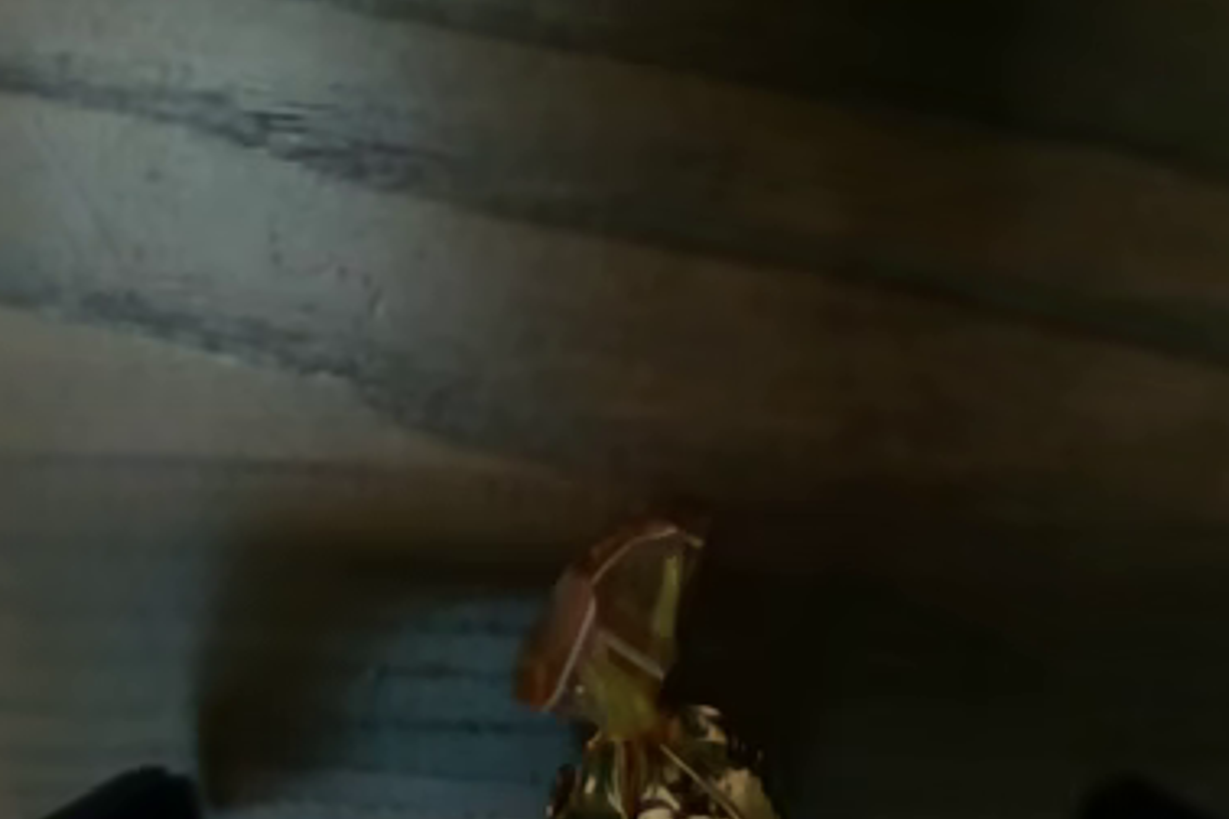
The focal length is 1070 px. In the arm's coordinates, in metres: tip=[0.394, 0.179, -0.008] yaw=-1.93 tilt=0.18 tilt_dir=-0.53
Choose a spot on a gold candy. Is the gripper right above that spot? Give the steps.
Gold candy: pixel (661, 814)
Spot straight below the gripper: (656, 747)
Error right in the picture ≈ 0.000 m
Error up in the picture ≈ 0.005 m, after correcting for the viewing angle (in raw pixels, the point is below the landing spot)
Picture right, in the arm's axes = (cos(yaw), sin(yaw)) = (cos(-1.93), sin(-1.93)) = (-0.352, -0.936)
Picture up, in the arm's axes = (-sin(yaw), cos(yaw)) = (0.936, -0.352)
Move = error right · picture right + error up · picture up = 0.000 · (-0.352, -0.936) + 0.005 · (0.936, -0.352) = (0.005, -0.002) m
Target = tip + move = (0.394, 0.179) + (0.005, -0.002) = (0.399, 0.177) m
Length of the move = √(0.005² + (-0.002)²) = 0.005 m
Lined up (within 0.02 m)? 0.005 < 0.02, so yes
